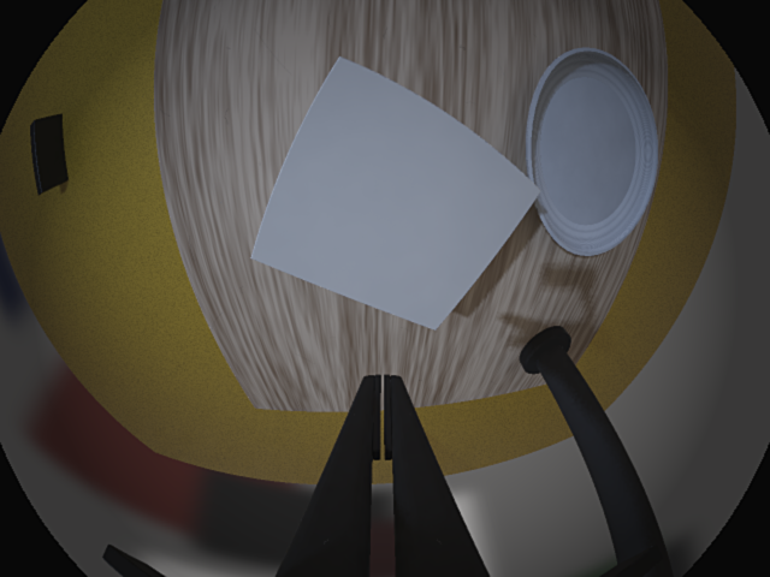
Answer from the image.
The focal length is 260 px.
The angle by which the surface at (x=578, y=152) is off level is 0 degrees.
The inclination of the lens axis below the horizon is 56 degrees.
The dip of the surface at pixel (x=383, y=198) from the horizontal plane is 0 degrees.
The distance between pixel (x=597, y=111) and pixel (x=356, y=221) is 27cm.
